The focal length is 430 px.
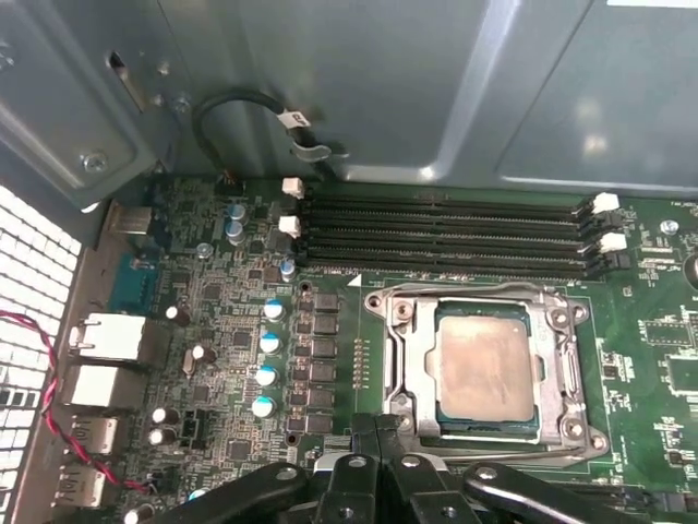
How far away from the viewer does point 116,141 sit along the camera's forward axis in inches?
5.82

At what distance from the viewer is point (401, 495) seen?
94 millimetres

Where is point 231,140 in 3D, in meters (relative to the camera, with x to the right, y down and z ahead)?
(-0.052, -0.057, 0.195)

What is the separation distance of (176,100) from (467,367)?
0.524 ft

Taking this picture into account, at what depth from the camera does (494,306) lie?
7.72 inches

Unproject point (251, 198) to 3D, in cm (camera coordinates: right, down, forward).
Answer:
(-4.8, -3.5, 21.8)

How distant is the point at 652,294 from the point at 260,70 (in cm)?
20.1

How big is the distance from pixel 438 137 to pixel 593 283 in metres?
0.10

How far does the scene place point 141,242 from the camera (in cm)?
19.3

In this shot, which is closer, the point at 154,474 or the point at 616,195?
the point at 154,474

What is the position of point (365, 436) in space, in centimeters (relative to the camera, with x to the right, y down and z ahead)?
(0.6, 5.5, 13.9)

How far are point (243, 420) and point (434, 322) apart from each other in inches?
3.60

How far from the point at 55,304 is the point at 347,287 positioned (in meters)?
0.12

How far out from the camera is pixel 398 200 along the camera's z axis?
0.22m

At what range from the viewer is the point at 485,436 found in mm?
176

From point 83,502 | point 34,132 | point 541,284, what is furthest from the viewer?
point 541,284

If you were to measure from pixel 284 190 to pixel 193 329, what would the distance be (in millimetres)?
75

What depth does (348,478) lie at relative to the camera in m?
0.10

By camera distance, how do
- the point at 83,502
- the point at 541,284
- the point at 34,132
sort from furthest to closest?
the point at 541,284 > the point at 83,502 > the point at 34,132

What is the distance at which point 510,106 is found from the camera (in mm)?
168

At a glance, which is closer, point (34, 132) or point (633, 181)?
point (34, 132)

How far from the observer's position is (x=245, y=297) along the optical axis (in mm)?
199

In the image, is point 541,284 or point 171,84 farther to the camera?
point 541,284
